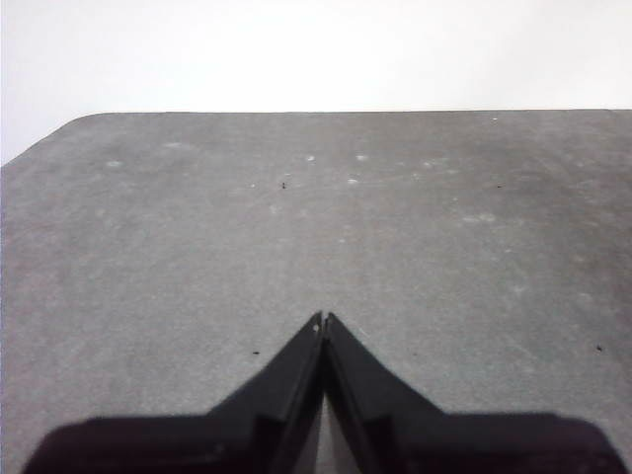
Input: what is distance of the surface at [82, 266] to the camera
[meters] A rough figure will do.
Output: ~0.36 meters
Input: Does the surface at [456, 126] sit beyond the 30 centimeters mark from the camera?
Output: yes
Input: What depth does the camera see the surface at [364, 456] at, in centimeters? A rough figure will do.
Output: ~7 centimeters
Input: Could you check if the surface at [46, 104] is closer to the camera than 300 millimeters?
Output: no
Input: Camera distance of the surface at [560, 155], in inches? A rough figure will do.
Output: ~22 inches
